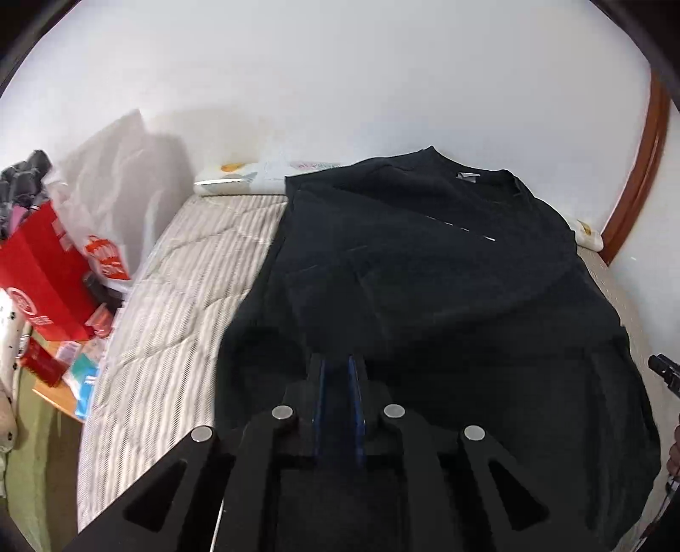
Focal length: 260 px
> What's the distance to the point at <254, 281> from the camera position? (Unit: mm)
224
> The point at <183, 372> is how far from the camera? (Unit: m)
0.182
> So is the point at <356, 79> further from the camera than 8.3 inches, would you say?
yes
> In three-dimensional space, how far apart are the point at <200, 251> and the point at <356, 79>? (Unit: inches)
12.3
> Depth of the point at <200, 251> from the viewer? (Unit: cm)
27.2
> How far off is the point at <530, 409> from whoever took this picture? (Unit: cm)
16.5
